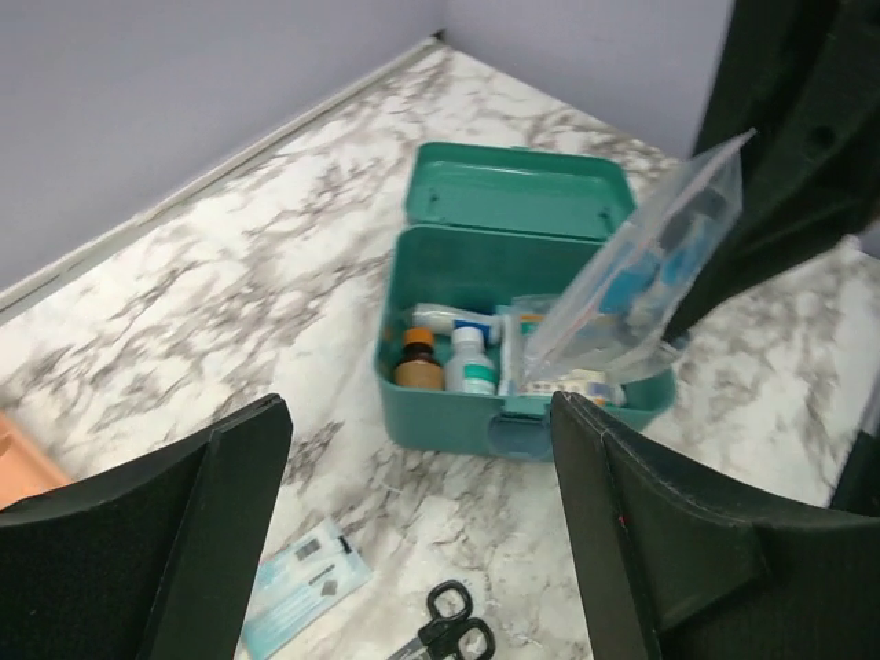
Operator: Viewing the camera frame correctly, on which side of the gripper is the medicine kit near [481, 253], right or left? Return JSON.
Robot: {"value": "right"}
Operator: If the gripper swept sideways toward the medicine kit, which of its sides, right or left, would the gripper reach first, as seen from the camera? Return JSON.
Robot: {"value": "left"}
